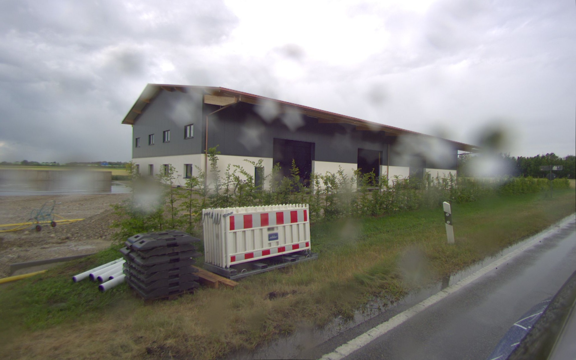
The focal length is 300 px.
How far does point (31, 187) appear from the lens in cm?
3500

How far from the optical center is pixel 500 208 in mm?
15584

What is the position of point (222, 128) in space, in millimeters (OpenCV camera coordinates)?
(-5277, -3992, 25633)

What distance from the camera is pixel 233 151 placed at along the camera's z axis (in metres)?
26.4

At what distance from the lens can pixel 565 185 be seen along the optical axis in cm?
4482

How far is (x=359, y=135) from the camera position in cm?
3832

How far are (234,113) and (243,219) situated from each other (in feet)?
71.8

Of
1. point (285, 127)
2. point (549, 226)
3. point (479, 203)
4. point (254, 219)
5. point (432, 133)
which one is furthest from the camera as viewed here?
point (432, 133)

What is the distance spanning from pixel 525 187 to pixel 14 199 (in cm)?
3956

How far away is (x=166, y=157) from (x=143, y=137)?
28.4ft

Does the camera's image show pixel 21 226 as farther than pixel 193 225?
Yes

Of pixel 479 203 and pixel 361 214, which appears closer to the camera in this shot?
pixel 361 214

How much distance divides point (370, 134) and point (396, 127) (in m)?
6.07

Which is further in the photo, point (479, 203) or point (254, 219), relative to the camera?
point (479, 203)

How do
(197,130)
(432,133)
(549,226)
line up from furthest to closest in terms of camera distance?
(432,133) → (197,130) → (549,226)

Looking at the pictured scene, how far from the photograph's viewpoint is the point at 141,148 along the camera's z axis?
37.7 meters

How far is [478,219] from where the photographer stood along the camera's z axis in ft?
36.8

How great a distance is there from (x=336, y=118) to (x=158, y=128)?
1944cm

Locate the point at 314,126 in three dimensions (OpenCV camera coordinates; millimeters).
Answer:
(3322, -5301, 32927)

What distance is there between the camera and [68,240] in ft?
28.8

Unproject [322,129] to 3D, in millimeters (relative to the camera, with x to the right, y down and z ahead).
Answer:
(4412, -5154, 33830)

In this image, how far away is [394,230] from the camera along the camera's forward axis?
987 cm

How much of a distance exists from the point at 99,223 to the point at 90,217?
1.20 m
